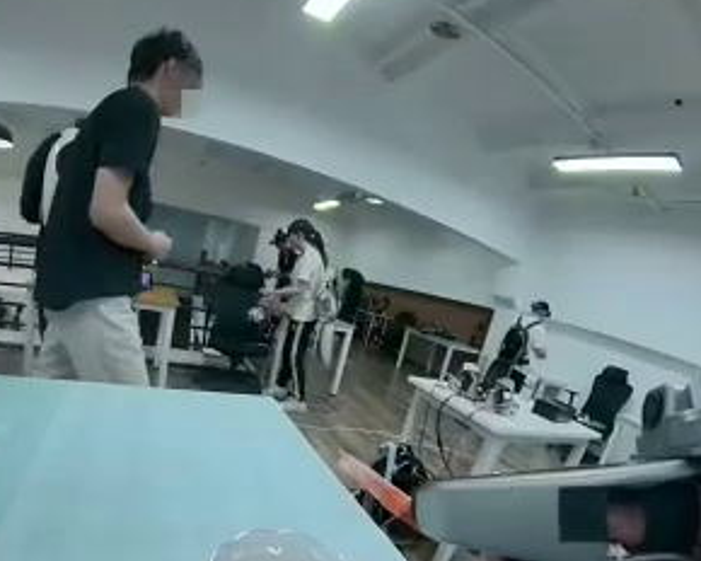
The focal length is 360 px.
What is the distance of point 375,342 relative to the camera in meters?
5.522

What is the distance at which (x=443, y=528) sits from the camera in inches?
4.47

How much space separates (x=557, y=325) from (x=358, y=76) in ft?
11.417

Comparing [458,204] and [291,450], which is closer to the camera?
[291,450]

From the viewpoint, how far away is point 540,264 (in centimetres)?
455.0

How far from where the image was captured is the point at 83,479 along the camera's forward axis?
0.354m

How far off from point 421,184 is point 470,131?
3.162 ft

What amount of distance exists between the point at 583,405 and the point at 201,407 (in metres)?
4.247

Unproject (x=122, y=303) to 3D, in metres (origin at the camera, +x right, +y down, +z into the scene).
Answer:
(-0.646, 0.032, 0.946)

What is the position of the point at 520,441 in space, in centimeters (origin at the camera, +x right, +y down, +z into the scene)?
(65.2, 56.0, 120.5)

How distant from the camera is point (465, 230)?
14.181ft

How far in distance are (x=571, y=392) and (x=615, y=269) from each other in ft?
4.775

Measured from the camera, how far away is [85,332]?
87.1 centimetres

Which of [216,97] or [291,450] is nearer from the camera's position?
[291,450]

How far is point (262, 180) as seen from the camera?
5.799 metres

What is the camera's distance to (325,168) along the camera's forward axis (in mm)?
3523

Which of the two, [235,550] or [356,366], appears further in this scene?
[356,366]

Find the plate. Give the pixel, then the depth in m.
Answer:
[269,559], 0.305 m
